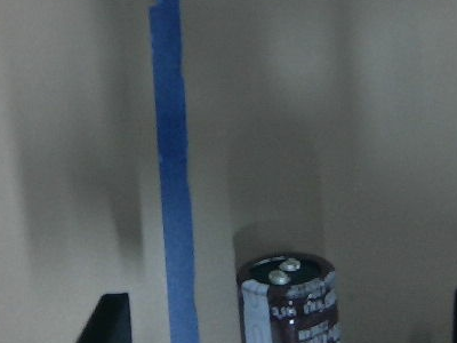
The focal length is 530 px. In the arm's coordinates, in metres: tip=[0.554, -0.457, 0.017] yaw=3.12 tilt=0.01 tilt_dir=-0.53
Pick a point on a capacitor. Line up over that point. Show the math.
Capacitor: at (289, 322)
Where the gripper would land: (287, 302)
Offset right in the picture ≈ 0.000 m
Offset up in the picture ≈ 0.000 m
Picture right, in the arm's axes = (cos(yaw), sin(yaw)) = (cos(3.12), sin(3.12)) = (-1.000, 0.022)
Picture up, in the arm's axes = (-sin(yaw), cos(yaw)) = (-0.022, -1.000)
Move = offset right × picture right + offset up × picture up = 0.000 × (-1.000, 0.022) + 0.000 × (-0.022, -1.000) = (0.000, 0.000) m
New position = tip + move = (0.554, -0.457) + (0.000, 0.000) = (0.554, -0.457) m
Length of the move = √(0.000² + 0.000²) = 0.000 m
Lined up already (within 0.02 m)? 0.000 < 0.02, so yes
